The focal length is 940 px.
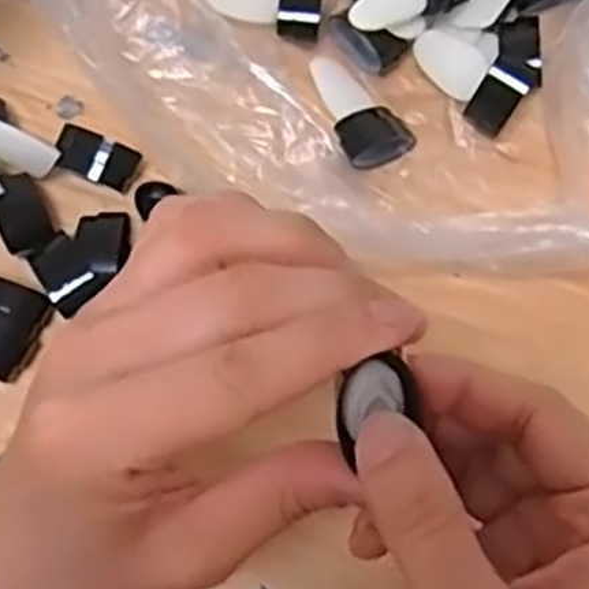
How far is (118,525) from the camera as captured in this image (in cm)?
22.3

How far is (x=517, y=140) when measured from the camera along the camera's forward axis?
1.295 feet

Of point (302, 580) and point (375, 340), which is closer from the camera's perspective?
point (375, 340)

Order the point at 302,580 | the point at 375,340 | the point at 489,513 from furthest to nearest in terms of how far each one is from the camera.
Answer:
the point at 302,580
the point at 489,513
the point at 375,340

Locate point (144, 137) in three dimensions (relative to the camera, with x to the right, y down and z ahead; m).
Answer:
(-0.062, -0.065, 0.392)

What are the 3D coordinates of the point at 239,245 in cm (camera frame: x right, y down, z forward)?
(-1.3, -1.2, 22.7)

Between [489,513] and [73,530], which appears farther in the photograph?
[489,513]

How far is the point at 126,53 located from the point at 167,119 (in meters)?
0.034

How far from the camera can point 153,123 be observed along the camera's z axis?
0.391m

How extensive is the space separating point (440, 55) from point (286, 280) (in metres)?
0.201

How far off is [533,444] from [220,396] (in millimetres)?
75

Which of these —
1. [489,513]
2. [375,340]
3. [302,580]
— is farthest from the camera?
[302,580]

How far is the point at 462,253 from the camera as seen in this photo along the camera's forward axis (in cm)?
34.0

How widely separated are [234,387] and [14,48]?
10.46 inches

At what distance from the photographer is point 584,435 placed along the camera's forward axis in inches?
8.50

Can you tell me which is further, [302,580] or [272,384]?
[302,580]

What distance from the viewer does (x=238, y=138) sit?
38.3 centimetres

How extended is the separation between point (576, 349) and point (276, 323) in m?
0.193

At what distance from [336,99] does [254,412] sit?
0.694ft

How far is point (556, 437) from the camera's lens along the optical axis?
21.9 centimetres

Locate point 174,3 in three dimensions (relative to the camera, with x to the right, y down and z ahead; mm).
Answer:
(-51, -123, 396)

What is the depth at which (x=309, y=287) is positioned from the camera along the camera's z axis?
21.8 cm

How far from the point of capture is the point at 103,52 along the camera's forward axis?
1.297 feet
